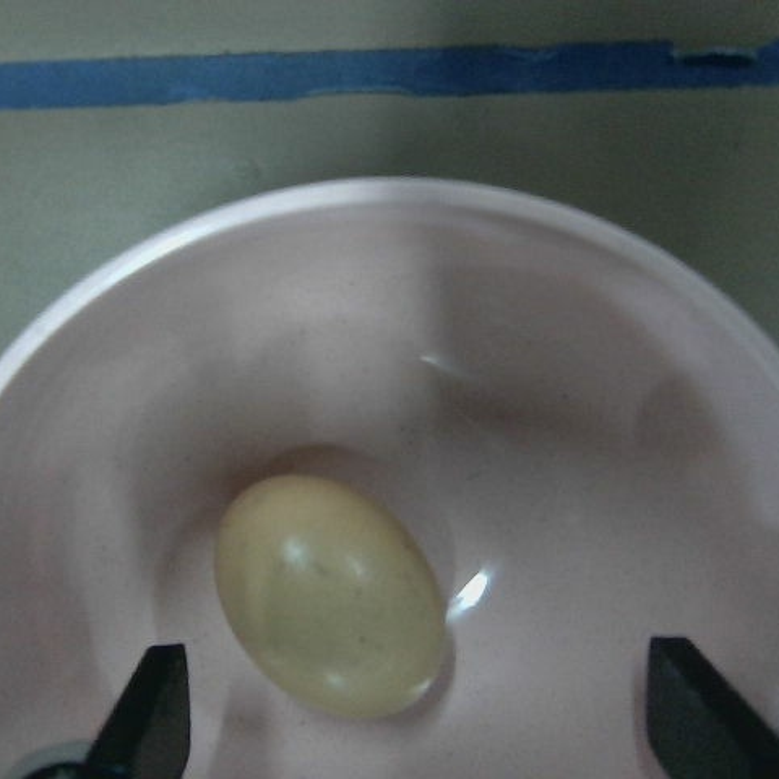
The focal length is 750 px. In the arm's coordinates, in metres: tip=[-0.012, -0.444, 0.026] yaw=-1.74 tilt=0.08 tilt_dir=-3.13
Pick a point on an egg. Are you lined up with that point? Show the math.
Egg: at (325, 583)
Where the gripper would land: (411, 662)
Offset right in the picture ~ -0.018 m
Offset up in the picture ~ 0.020 m
Picture right, in the arm's axes = (cos(yaw), sin(yaw)) = (cos(-1.74), sin(-1.74)) = (-0.168, -0.986)
Picture up, in the arm's axes = (-sin(yaw), cos(yaw)) = (0.986, -0.168)
Move = offset right * picture right + offset up * picture up = -0.018 * (-0.168, -0.986) + 0.020 * (0.986, -0.168) = (0.023, 0.014) m
New position = tip + move = (-0.012, -0.444) + (0.023, 0.014) = (0.011, -0.430) m
Length of the move = sqrt(0.023**2 + 0.014**2) = 0.027 m
Lined up (within 0.02 m)? 0.027 >= 0.02, so no
